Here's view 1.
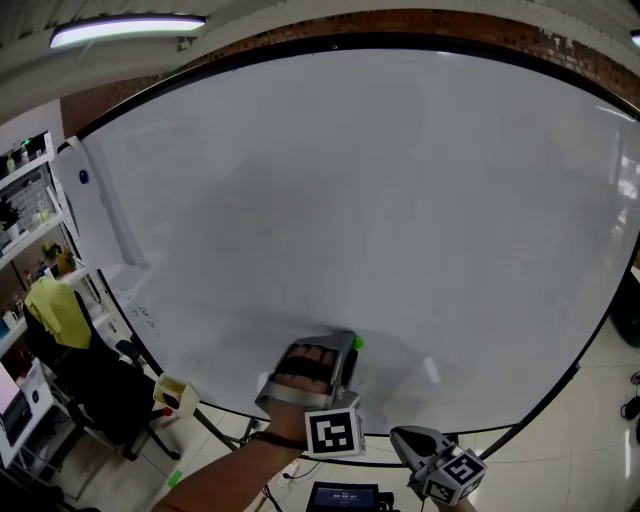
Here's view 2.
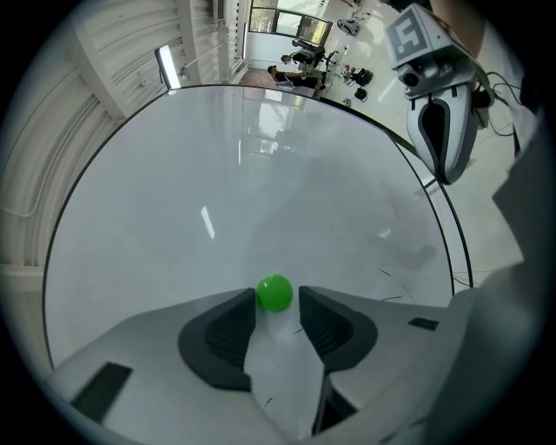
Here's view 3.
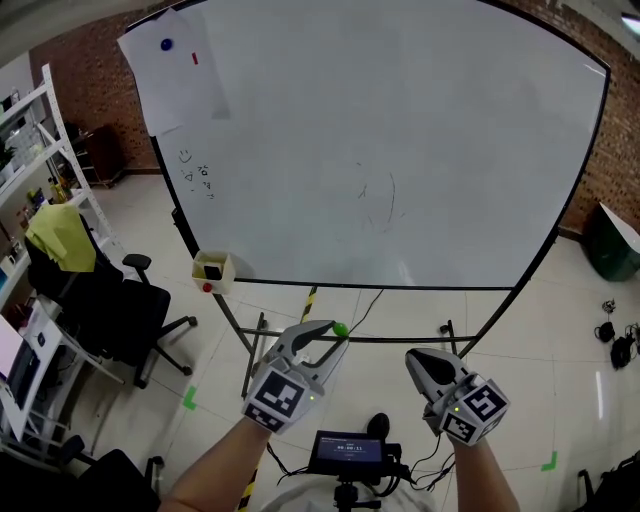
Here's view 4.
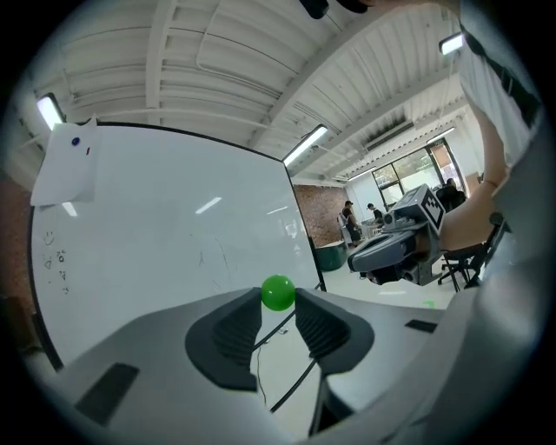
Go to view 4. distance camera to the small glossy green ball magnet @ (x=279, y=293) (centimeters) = 10.7
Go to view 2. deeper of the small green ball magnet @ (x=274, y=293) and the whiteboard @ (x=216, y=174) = whiteboard
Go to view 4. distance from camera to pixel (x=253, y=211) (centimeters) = 58.6
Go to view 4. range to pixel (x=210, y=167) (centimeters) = 48.0
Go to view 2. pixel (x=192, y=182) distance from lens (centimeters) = 14.6
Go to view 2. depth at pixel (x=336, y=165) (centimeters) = 22.2
